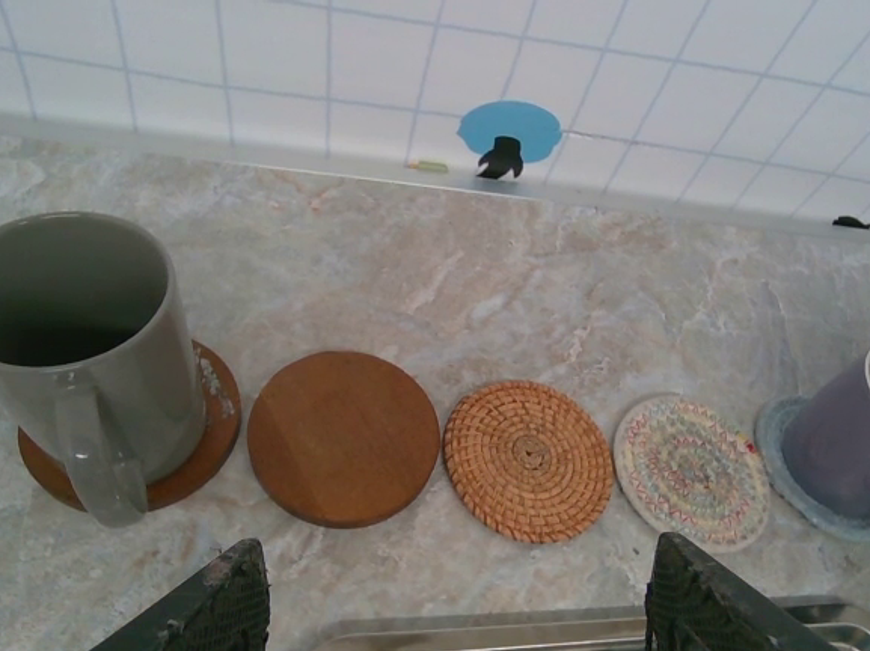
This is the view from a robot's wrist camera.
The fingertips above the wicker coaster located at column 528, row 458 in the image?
No
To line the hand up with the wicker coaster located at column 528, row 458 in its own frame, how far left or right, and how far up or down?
4.5 cm right, 14.4 cm down
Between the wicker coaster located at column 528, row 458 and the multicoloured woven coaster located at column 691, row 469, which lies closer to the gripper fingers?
The wicker coaster
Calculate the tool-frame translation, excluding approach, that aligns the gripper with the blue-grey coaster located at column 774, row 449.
22.1 cm right, 16.6 cm down
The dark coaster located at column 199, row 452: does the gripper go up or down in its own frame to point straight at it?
Down
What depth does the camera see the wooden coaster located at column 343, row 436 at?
33.7 cm
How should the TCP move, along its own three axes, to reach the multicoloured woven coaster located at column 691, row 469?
15.2 cm right, 16.0 cm down, 23.5 cm forward
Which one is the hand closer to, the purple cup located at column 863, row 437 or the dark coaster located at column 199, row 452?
The dark coaster
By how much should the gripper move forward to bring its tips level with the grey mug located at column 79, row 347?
19.0 cm
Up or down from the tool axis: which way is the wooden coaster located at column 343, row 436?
Down
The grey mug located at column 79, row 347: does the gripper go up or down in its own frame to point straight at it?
Down
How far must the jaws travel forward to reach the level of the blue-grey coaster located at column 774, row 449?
26.4 cm
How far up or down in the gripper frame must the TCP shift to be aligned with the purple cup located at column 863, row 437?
12.0 cm down
